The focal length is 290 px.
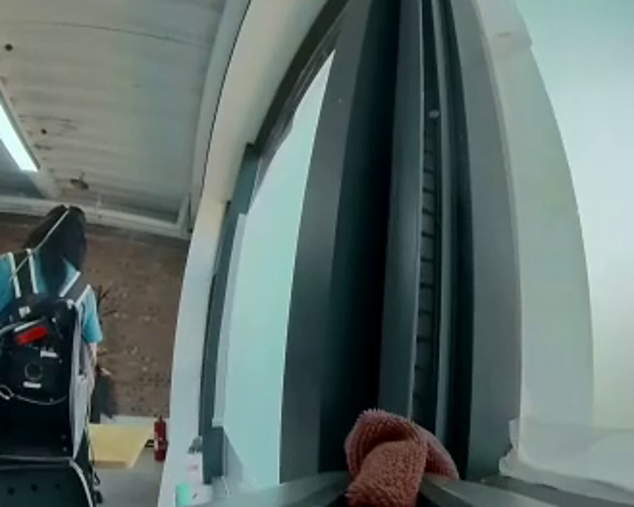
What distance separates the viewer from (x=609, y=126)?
131 millimetres

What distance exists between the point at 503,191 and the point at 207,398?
1.895 meters

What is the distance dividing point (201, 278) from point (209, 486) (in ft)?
5.599

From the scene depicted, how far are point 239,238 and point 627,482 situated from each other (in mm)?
2015

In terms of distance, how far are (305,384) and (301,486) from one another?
0.090 meters

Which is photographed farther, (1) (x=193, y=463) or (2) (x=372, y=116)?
(1) (x=193, y=463)

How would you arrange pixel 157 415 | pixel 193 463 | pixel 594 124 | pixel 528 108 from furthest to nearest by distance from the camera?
pixel 157 415 > pixel 193 463 > pixel 528 108 > pixel 594 124

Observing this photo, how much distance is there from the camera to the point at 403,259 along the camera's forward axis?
0.156 meters

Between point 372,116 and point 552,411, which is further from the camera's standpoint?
point 372,116

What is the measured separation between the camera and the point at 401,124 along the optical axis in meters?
0.201

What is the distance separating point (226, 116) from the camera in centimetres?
197.6

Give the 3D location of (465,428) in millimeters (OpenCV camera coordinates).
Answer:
(75, 89, 118)

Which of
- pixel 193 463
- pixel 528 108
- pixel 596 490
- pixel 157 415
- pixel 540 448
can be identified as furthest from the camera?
pixel 157 415

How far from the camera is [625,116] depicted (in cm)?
12.2

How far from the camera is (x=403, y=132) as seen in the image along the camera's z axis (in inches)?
7.69

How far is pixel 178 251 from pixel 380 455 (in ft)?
13.338

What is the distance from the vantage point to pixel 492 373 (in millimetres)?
134

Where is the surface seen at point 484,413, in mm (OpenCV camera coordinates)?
(90, 84, 123)

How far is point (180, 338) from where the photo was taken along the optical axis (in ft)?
7.793

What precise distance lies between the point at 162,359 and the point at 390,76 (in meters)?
3.817

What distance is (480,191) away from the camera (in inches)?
6.76

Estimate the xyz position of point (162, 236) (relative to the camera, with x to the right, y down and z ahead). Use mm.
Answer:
(-1966, -281, 3761)

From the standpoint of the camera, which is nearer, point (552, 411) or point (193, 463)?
point (552, 411)
